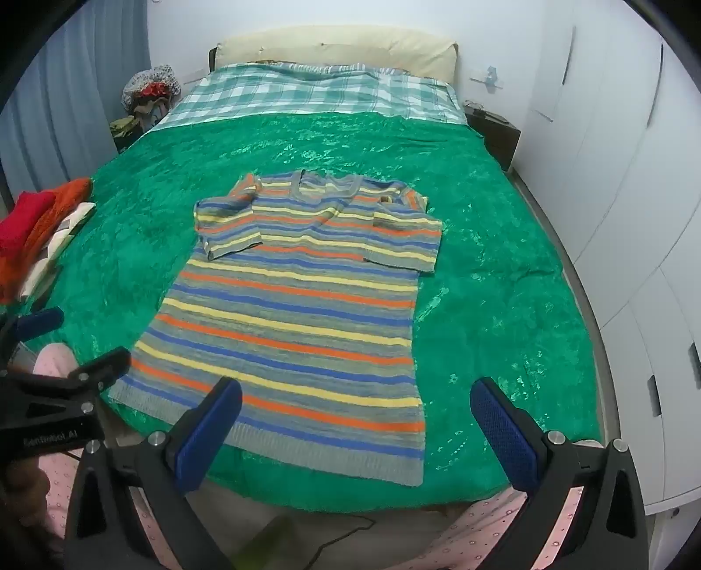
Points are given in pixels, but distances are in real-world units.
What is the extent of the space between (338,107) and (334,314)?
1.17 m

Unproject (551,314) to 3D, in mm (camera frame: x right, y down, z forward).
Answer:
(312, 23, 341)

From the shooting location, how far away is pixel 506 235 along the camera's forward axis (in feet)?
1.45

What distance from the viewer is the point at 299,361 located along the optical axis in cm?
30.3

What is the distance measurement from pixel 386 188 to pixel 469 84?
1.70 metres

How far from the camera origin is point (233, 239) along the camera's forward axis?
1.386ft

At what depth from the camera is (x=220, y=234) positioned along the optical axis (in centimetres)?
42.6

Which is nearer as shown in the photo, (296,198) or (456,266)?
(456,266)

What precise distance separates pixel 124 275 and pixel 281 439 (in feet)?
1.39

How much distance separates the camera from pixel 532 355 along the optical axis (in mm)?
303

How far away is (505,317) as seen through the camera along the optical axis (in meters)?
0.34

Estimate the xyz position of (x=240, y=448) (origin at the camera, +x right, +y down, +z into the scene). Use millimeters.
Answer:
(-119, 158, 238)

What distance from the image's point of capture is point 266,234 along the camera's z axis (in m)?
0.43

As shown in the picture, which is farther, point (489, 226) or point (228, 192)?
point (228, 192)

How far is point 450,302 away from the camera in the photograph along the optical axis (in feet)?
1.18

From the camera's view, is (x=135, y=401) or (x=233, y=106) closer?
(x=135, y=401)

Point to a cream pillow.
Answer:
[338, 48]

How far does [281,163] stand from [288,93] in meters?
0.96
